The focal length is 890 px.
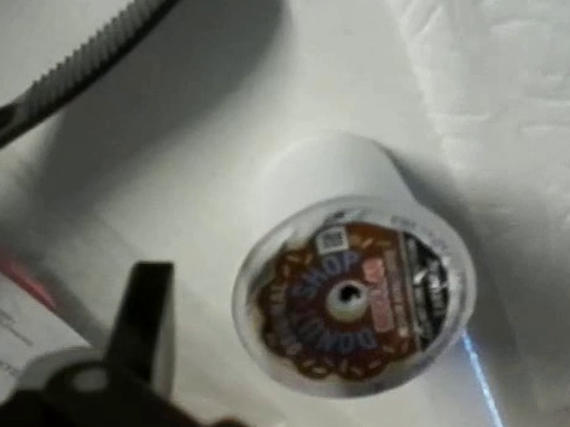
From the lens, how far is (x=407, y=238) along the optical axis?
0.178 meters

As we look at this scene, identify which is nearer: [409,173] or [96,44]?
[96,44]

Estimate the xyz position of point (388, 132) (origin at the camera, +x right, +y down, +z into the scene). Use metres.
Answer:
(0.025, -0.020, 0.213)

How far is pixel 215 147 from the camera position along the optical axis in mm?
213

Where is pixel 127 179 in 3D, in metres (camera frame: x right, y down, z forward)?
(-0.039, -0.008, 0.216)

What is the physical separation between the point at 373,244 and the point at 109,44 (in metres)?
0.067

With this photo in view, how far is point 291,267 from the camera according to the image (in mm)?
180

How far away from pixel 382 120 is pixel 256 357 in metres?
0.065

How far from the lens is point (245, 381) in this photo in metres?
0.248

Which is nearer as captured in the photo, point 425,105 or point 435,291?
point 435,291

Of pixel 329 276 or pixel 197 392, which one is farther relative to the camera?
pixel 197 392

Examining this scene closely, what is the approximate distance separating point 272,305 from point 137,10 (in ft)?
0.222

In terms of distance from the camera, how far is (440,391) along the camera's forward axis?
0.253 metres

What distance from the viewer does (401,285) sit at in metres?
0.184

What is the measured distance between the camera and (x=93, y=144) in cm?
21.1

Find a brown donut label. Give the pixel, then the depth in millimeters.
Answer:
(353,297), 186 millimeters

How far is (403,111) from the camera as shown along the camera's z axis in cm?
21.0

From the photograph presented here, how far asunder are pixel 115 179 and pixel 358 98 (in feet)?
0.204
